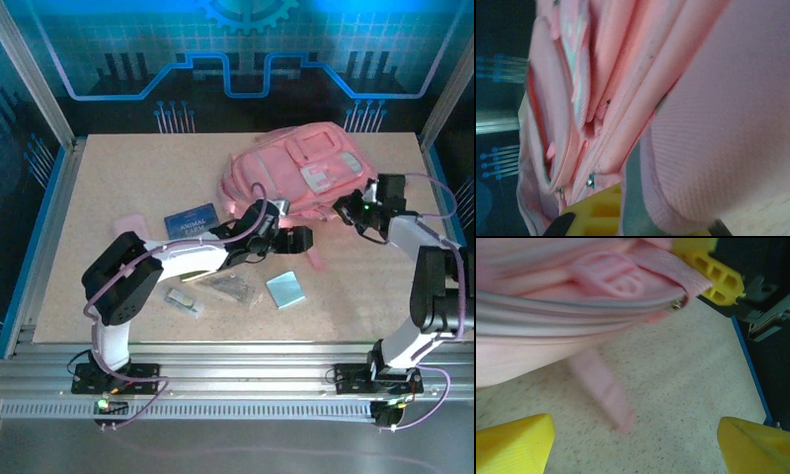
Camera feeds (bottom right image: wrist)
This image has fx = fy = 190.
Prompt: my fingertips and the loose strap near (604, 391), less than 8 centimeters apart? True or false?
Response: false

